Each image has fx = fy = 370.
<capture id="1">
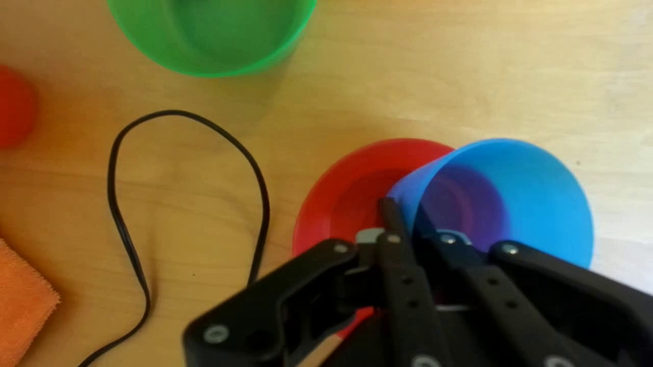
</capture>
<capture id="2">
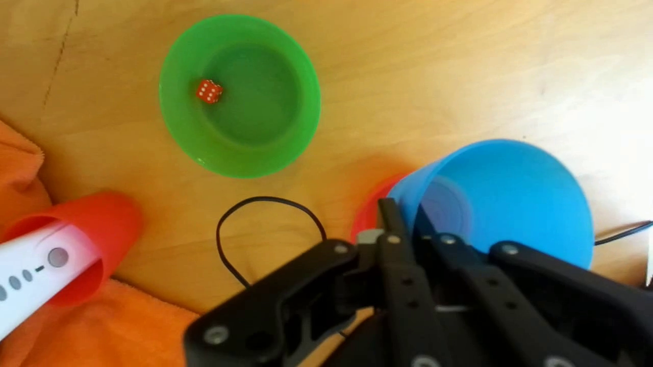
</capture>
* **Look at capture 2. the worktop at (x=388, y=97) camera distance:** 0.324 m.
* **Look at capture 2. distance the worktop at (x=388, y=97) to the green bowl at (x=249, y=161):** 0.131 m.
